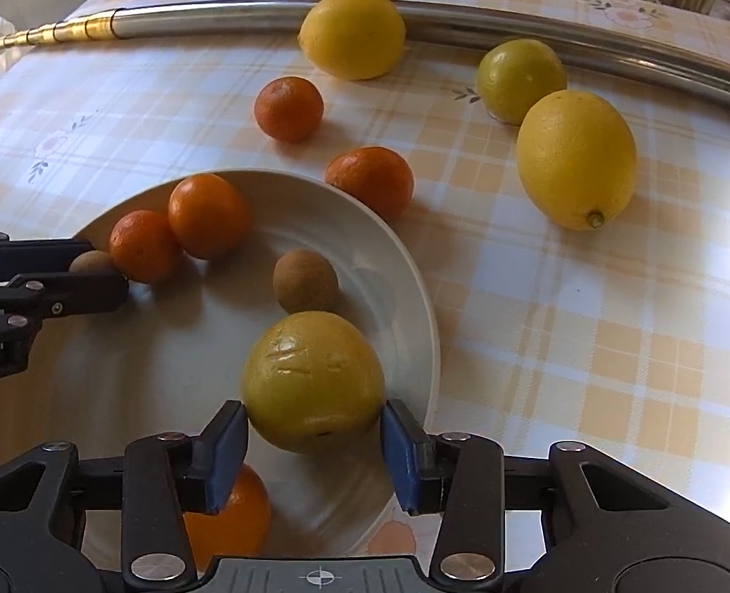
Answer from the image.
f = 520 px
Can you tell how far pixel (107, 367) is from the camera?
0.218 m from the camera.
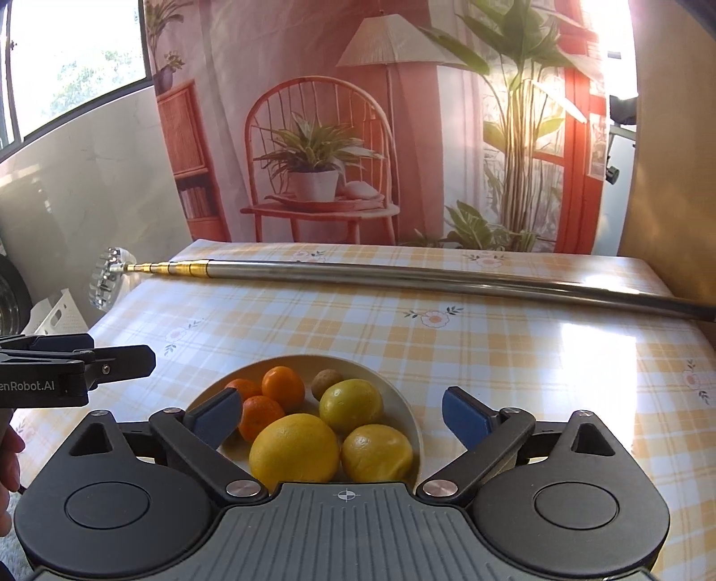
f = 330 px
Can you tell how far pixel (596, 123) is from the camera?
0.467 m from the camera.
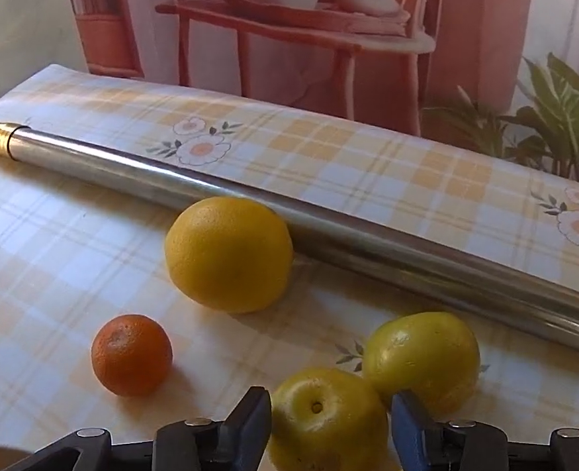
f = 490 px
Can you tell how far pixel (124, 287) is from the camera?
0.267 m from the camera.
